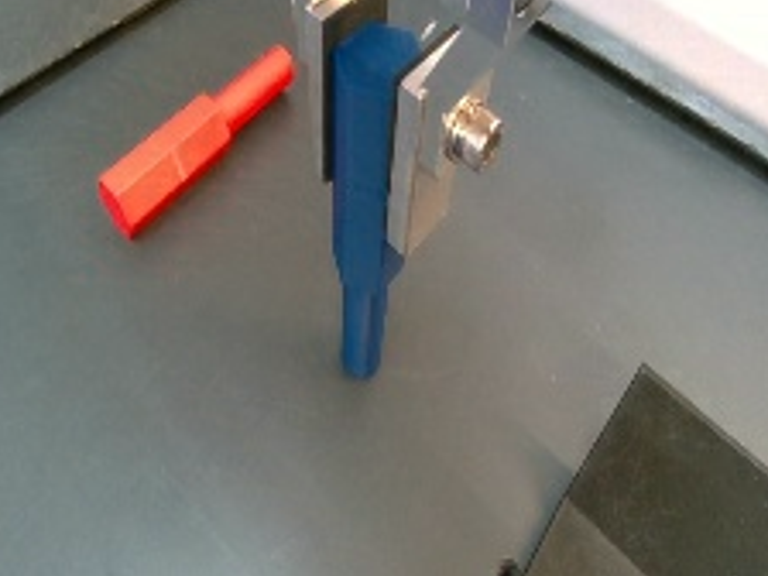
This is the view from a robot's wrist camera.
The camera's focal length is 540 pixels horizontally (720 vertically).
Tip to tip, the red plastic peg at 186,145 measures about 0.099 m.
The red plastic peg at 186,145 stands 0.020 m high.
